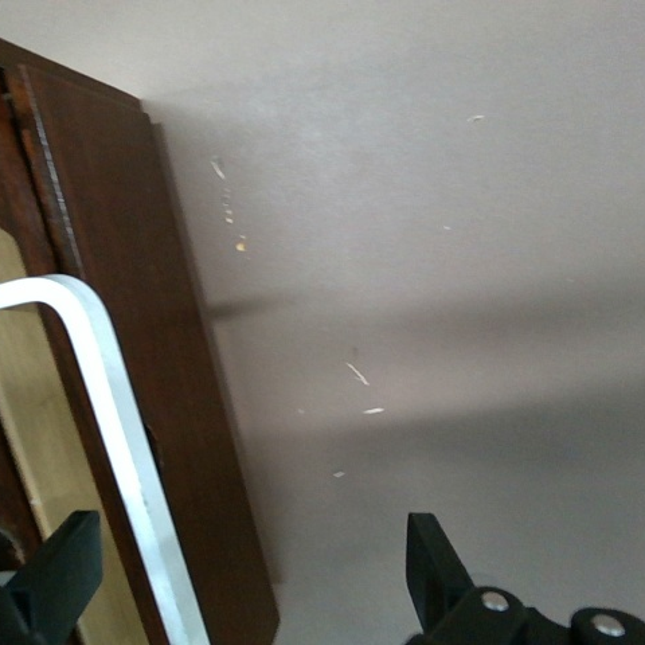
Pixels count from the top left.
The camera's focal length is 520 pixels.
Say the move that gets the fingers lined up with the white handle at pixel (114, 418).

4.2 centimeters to the left, 3.5 centimeters up

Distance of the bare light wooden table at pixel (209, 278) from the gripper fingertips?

not in the image

